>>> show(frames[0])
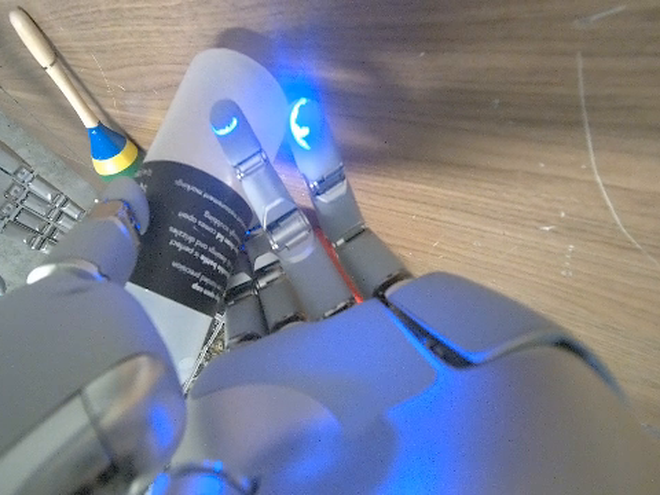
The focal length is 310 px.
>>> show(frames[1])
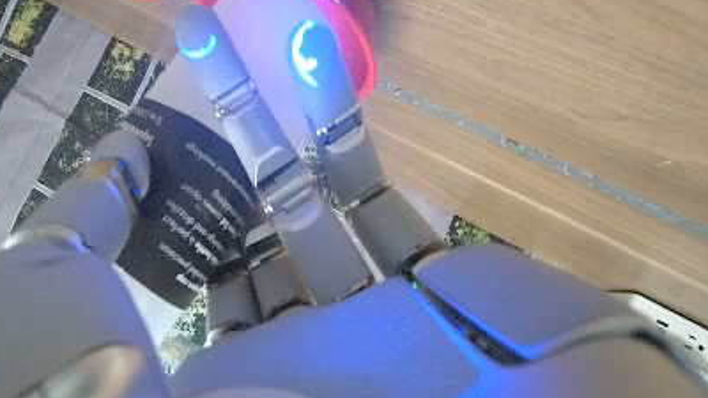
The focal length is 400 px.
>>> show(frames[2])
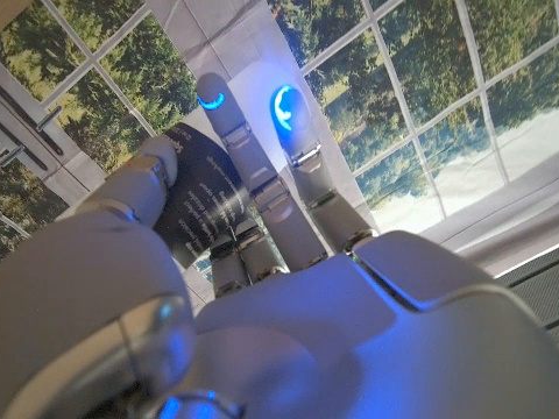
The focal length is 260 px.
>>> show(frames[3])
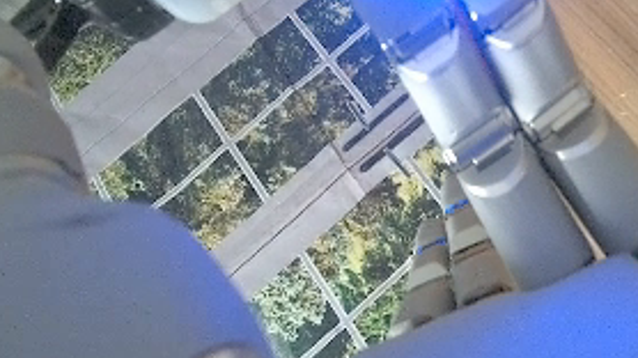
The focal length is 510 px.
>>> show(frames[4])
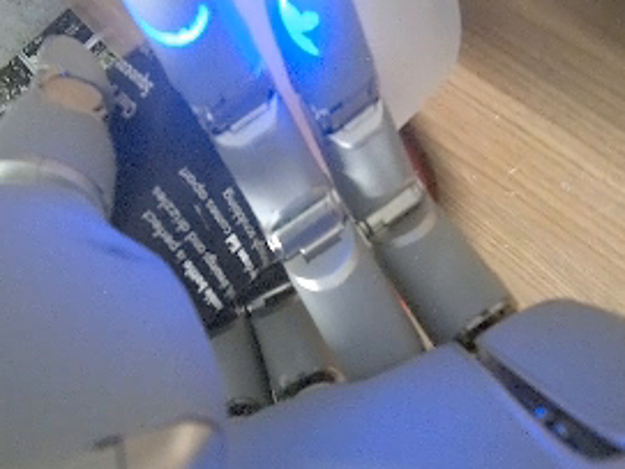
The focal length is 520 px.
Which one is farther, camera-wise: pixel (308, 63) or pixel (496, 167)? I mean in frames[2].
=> Pixel (496, 167)
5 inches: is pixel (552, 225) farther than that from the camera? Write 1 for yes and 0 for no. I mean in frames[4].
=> 1
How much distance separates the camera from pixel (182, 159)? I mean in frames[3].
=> 35.6 inches
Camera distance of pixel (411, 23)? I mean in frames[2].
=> 17.4 inches
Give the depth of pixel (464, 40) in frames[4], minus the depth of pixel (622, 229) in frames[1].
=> -8.9 inches
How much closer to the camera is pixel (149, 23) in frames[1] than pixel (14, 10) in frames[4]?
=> 15.4 inches
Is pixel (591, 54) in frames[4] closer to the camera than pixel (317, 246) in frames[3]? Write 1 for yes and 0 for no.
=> 1
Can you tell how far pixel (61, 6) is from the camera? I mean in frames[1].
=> 27.5 inches
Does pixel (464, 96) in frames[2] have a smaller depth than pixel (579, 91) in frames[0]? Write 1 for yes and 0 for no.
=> 0
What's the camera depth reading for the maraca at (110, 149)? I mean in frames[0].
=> 12.5 inches
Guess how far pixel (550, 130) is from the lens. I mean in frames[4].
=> 8.3 inches
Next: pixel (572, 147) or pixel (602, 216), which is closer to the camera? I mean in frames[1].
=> Pixel (572, 147)
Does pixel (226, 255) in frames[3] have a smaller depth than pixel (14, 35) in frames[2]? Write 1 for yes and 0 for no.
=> 0
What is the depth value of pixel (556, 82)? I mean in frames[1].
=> 11.8 inches
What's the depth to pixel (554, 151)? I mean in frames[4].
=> 8.5 inches
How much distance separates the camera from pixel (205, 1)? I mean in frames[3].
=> 7.3 inches
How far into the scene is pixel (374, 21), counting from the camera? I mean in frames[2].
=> 17.0 inches
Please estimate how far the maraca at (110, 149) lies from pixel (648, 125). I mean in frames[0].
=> 16.1 inches
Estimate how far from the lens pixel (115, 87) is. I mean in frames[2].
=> 16.2 inches
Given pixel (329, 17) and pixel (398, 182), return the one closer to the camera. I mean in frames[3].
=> Pixel (398, 182)
